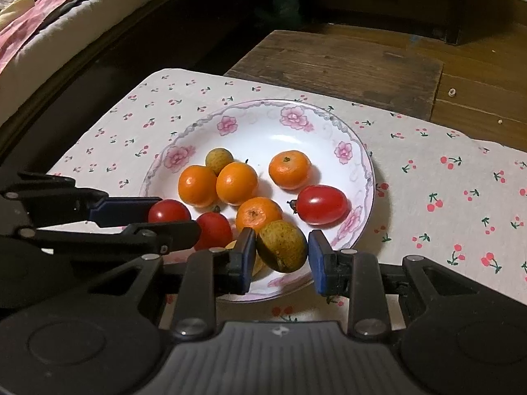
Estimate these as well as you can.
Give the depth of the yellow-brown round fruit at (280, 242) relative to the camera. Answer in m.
It's 0.138 m away.
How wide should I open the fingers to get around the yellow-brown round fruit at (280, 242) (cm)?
2.3 cm wide.
